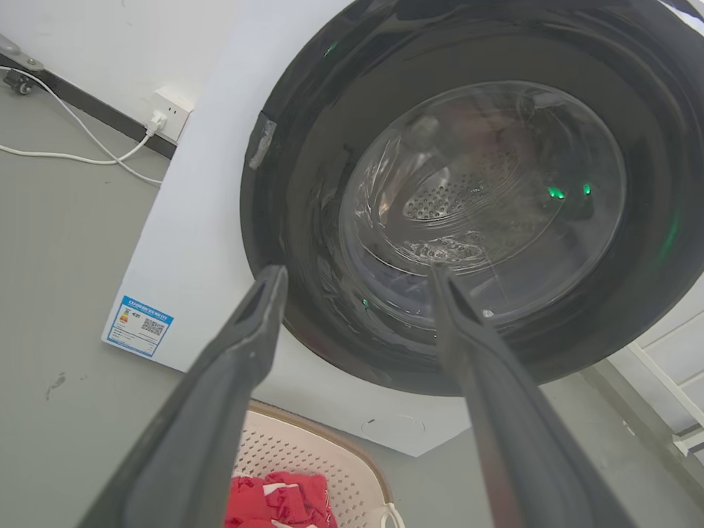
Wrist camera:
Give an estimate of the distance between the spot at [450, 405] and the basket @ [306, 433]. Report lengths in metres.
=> Roughly 0.256 m in a straight line.
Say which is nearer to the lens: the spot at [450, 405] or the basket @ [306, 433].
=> The basket @ [306, 433] is nearer.
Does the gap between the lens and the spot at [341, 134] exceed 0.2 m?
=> Yes.
